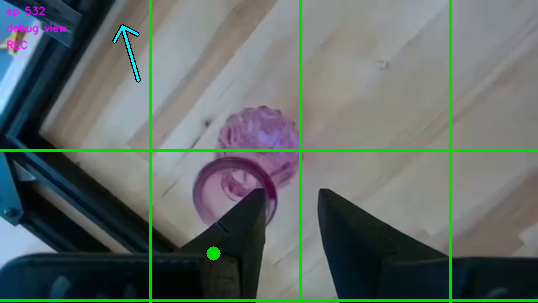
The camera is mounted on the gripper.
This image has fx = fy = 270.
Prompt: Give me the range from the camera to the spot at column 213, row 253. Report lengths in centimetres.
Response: About 5.8cm.

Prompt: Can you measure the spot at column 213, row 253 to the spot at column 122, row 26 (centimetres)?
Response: About 21.9cm.

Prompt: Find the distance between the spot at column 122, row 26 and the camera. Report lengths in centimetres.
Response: About 20.9cm.

